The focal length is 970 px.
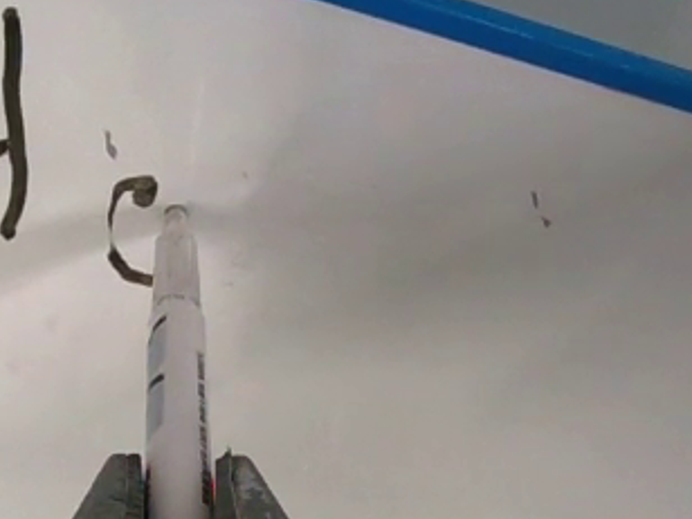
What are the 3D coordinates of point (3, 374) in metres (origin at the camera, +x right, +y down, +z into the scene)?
(-0.079, 0.026, 0.213)

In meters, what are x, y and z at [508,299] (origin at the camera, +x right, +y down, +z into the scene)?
(0.033, 0.009, 0.213)

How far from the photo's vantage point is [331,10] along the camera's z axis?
166 millimetres

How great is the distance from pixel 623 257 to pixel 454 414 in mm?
55

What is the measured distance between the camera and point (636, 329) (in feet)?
0.732

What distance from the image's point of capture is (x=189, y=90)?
0.173 meters

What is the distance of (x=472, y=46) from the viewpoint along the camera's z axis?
0.571ft

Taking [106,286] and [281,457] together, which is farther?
[281,457]

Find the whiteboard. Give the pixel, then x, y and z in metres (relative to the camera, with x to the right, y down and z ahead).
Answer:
(484, 340), at (0.029, 0.018, 0.221)

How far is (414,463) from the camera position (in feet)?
0.812

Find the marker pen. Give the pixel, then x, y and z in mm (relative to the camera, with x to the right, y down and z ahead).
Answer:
(176,362), at (-28, 17, 156)

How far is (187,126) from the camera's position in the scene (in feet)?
0.582

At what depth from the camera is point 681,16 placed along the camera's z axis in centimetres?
41.2

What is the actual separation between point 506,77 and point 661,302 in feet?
0.226

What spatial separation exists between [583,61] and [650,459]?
0.391 feet

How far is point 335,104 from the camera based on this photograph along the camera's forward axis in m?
0.178

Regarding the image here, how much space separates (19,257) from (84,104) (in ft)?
0.128

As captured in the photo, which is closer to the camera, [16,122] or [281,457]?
[16,122]

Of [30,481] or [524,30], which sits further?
[30,481]
